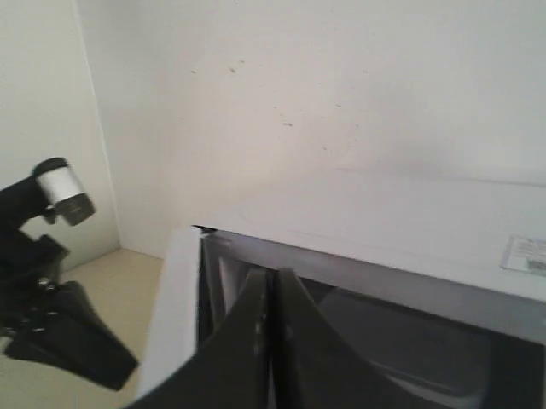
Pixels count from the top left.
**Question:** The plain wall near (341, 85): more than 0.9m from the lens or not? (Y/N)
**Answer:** N.

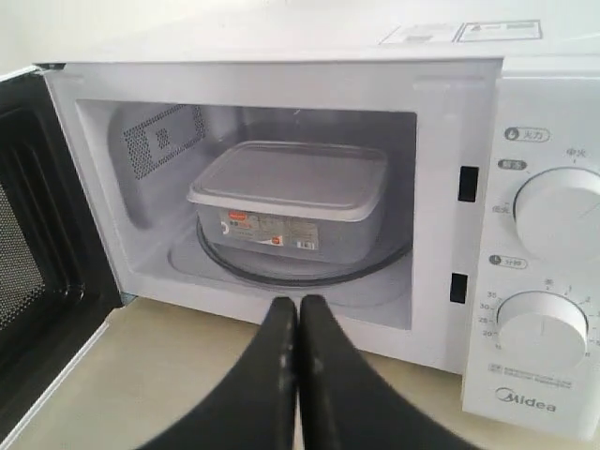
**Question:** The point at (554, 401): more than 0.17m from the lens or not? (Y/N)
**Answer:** Y.

